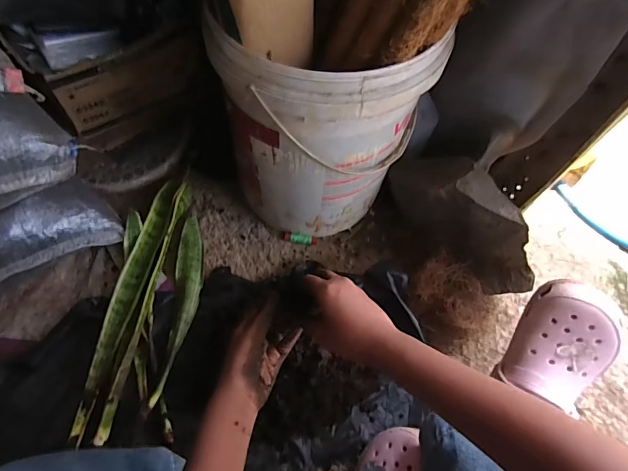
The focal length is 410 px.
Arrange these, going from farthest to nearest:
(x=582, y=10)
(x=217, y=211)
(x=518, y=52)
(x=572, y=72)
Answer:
(x=217, y=211)
(x=518, y=52)
(x=572, y=72)
(x=582, y=10)

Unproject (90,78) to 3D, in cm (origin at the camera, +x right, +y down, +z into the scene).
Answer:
(-35.4, -24.9, 62.6)

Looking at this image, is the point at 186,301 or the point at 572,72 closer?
the point at 572,72

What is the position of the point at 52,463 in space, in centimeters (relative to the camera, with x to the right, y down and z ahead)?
(-30.6, 26.7, 46.1)

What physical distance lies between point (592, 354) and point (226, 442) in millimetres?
425

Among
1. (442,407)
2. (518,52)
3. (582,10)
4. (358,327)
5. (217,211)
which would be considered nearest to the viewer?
(442,407)

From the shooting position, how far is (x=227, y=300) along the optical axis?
2.165 ft

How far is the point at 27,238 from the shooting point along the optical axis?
1.840 ft

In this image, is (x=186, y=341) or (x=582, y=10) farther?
(x=186, y=341)

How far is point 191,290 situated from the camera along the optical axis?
653 mm

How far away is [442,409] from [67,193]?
58.3cm

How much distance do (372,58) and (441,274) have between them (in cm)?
34.9

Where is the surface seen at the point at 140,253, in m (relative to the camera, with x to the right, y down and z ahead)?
(-0.284, 0.029, 0.653)

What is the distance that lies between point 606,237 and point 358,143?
564mm

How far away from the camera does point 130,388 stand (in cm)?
57.9

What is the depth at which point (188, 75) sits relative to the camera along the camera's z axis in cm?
71.6

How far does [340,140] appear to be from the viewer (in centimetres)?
51.6

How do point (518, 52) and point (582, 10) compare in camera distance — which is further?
point (518, 52)

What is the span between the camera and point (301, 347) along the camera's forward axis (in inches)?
22.79

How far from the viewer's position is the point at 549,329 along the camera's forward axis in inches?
20.14

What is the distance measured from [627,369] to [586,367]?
0.241m

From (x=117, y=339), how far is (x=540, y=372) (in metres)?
0.573

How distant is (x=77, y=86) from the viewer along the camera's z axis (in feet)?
2.049
